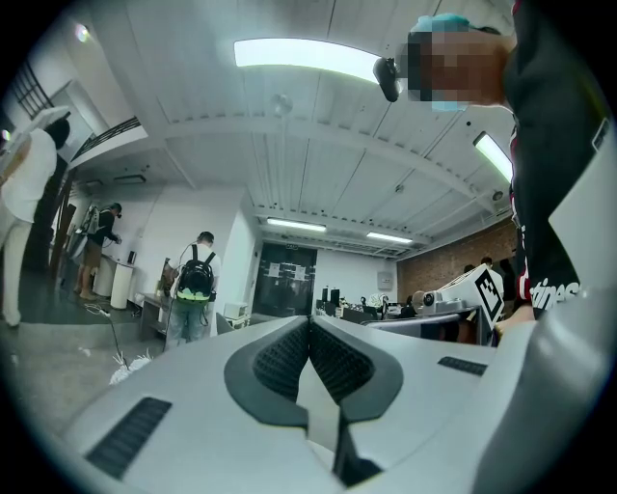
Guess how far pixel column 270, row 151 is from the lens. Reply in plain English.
Somewhere near 6.2 ft.
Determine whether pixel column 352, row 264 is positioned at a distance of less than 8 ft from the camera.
no
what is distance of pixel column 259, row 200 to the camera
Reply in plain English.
About 10.2 ft from the camera.
